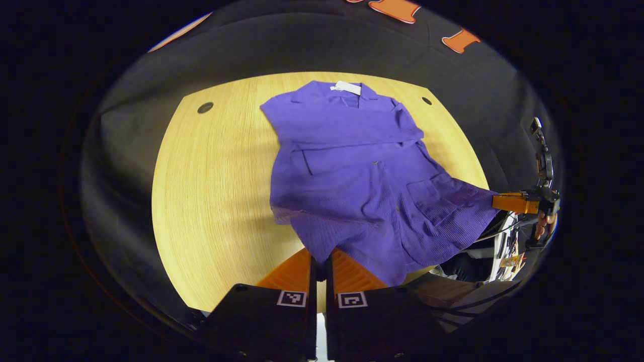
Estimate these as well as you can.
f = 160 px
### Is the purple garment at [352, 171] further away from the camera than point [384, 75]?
No.

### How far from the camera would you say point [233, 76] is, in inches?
It's about 15.8in away.

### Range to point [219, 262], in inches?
Close to 9.2in.

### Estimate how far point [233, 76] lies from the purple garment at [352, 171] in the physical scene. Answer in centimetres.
About 59.1cm, straight-line.

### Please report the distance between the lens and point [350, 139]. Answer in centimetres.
I'd say 36.2cm.

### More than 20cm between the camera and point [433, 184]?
Yes.

